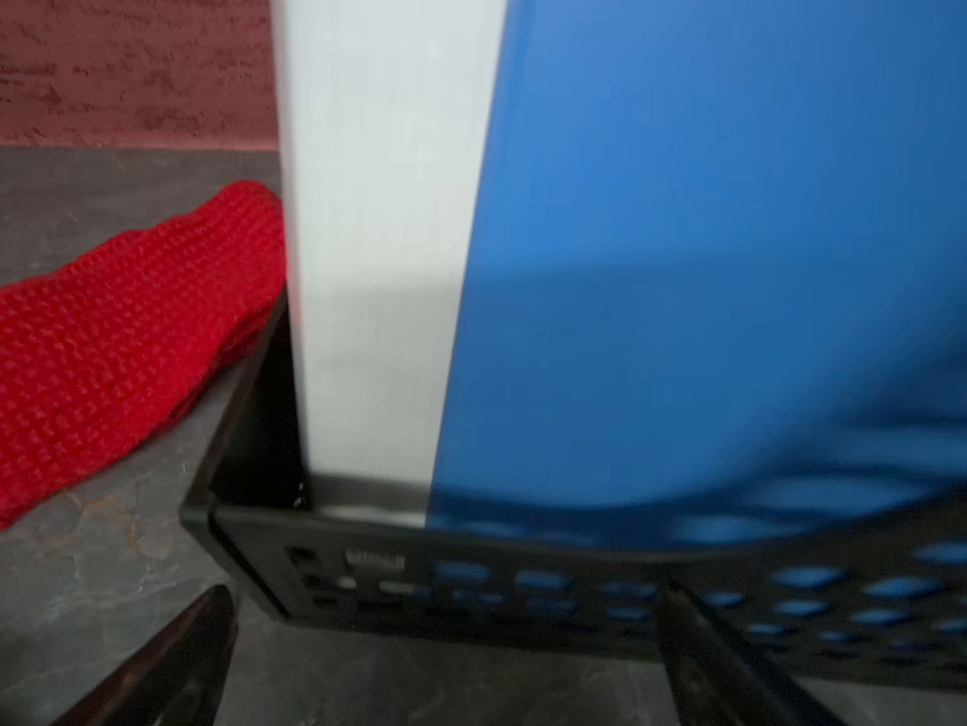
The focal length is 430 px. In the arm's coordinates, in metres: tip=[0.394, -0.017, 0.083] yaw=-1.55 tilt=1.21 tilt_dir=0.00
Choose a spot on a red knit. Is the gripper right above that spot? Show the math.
Red knit: pixel (13, 387)
Where the gripper would land: (434, 682)
Error right in the image ≈ -0.172 m
Error up in the image ≈ 0.083 m
Image right, in the arm's axes = (cos(yaw), sin(yaw)) = (cos(-1.55), sin(-1.55)) = (0.021, -1.000)
Image up, in the arm's axes = (-sin(yaw), cos(yaw)) = (1.000, 0.021)
Move = error right × image right + error up × image up = -0.172 × (0.021, -1.000) + 0.083 × (1.000, 0.021) = (0.079, 0.174) m
Goal = tip + move = (0.394, -0.017) + (0.079, 0.174) = (0.473, 0.157) m
Length of the move = √(0.079² + 0.174²) = 0.191 m
Lined up (within 0.02 m)? 0.191 ≥ 0.02, so no
